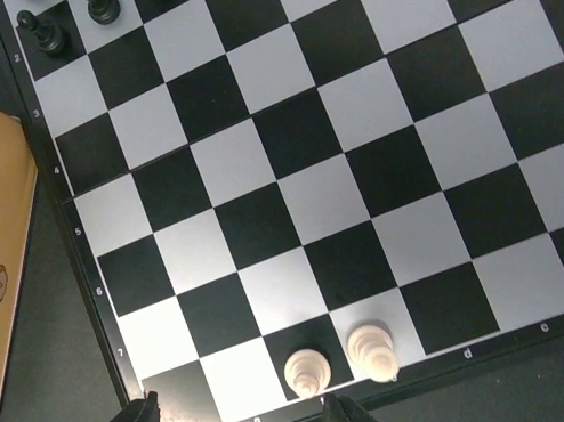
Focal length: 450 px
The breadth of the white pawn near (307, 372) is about 20 millimetres.
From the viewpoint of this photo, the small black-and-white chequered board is 201 millimetres away.
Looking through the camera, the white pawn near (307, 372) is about 184 millimetres away.
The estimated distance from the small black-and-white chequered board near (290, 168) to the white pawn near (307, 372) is 89 millimetres.
